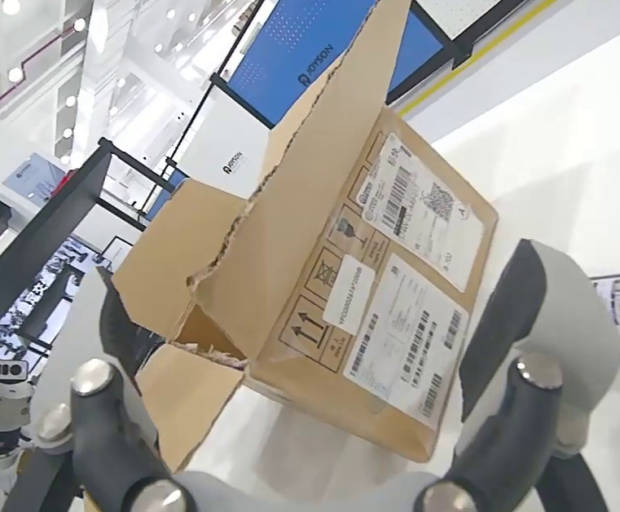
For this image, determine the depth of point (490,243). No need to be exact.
36 cm
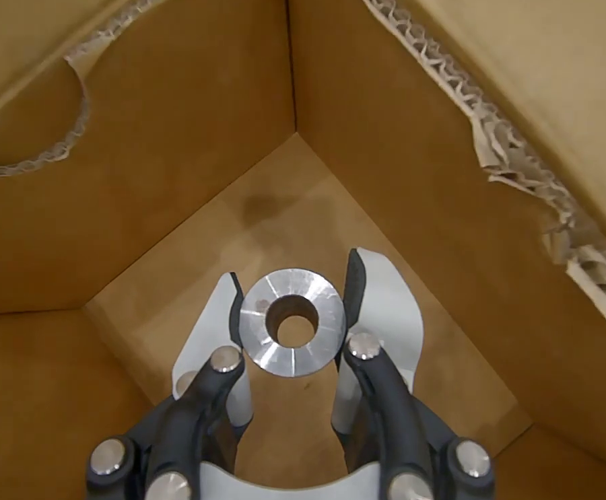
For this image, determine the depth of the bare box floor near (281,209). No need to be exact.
25 cm
